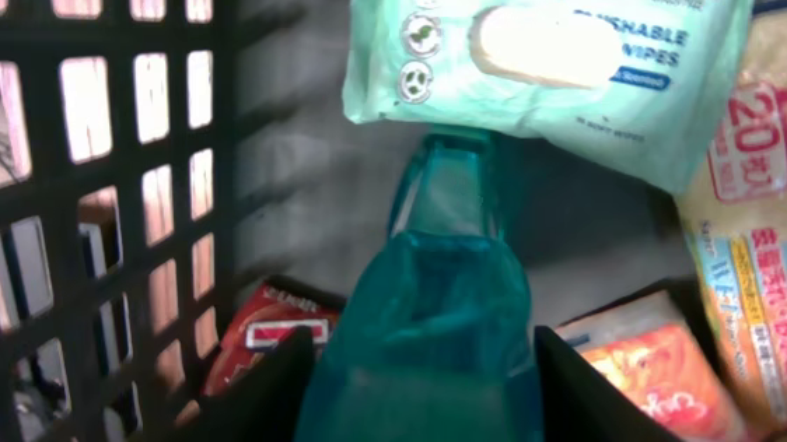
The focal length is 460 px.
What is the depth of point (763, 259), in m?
0.159
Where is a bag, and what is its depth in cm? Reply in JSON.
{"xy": [768, 204], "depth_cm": 15.4}
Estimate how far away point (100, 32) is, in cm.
11.2
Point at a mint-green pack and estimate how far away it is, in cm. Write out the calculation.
Position in the image: (497, 20)
Edge pixels: (349, 65), (737, 65)
Size in the image = 737 - 349 = 388 px
Real size ≈ 12.2 cm
Depth = focal length · real size / size in the image = 460 · 12.2 / 388 = 14.5 cm
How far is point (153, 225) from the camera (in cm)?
14.4
